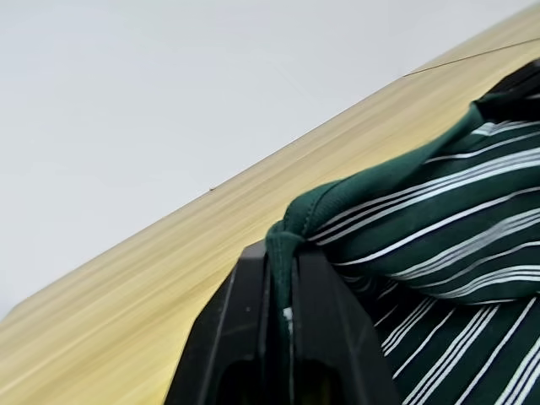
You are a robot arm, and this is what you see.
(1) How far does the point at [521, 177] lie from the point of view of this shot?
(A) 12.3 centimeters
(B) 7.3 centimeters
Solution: (A) 12.3 centimeters
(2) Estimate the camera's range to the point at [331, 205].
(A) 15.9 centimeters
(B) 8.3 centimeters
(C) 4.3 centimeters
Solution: (B) 8.3 centimeters
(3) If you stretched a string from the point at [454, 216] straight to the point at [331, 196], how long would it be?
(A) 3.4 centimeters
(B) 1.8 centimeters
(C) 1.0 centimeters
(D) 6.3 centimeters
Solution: (D) 6.3 centimeters
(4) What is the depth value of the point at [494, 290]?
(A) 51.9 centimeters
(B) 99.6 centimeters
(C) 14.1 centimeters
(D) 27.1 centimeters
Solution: (C) 14.1 centimeters
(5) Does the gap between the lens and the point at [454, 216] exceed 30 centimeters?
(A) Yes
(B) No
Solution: (B) No
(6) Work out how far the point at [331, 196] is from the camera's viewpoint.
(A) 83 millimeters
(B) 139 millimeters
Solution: (A) 83 millimeters
